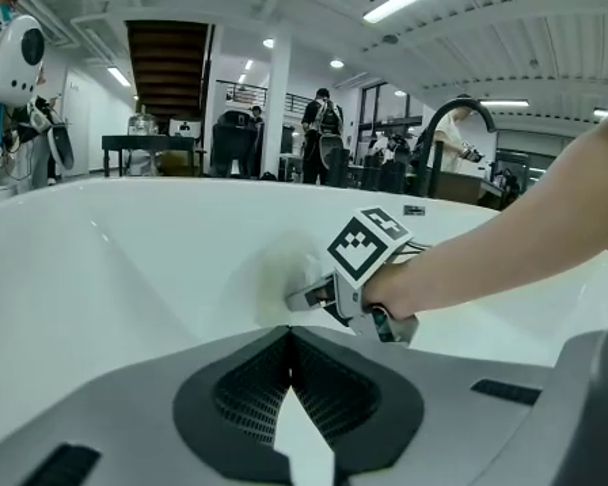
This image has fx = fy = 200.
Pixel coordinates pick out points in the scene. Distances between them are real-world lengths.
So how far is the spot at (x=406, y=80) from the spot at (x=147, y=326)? 203.1 inches
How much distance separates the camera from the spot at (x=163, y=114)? 124.0 inches
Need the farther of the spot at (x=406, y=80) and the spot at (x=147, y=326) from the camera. the spot at (x=406, y=80)
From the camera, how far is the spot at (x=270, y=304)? 15.2 inches
